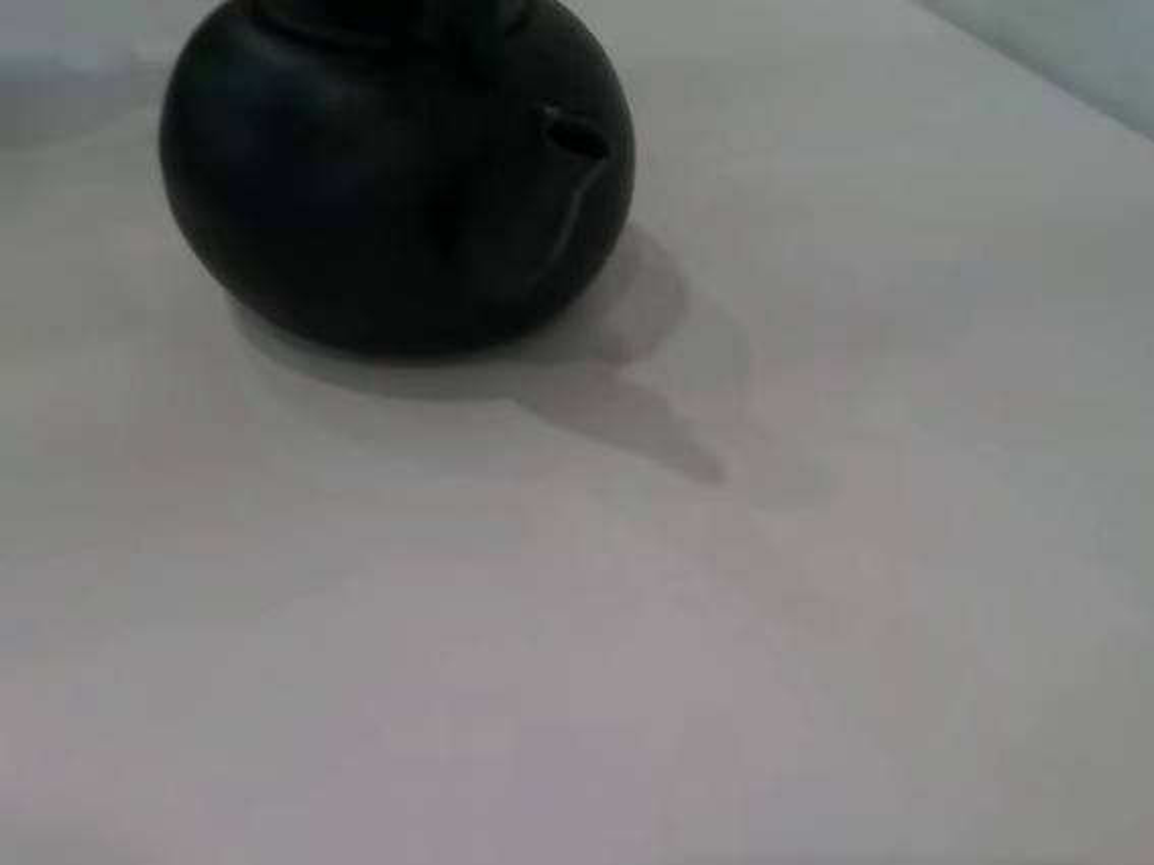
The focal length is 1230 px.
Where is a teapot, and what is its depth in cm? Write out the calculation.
Location: (395, 176)
Endpoints: (165, 180), (633, 180)
Span in pixels = 633 - 165 = 468 px
Actual span ≈ 12.4 cm
Depth = focal length * actual span / span in pixels = 1230 * 12.4 / 468 = 32.6 cm
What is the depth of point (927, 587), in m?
0.28
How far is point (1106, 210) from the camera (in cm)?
44.3
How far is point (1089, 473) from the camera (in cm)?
32.1
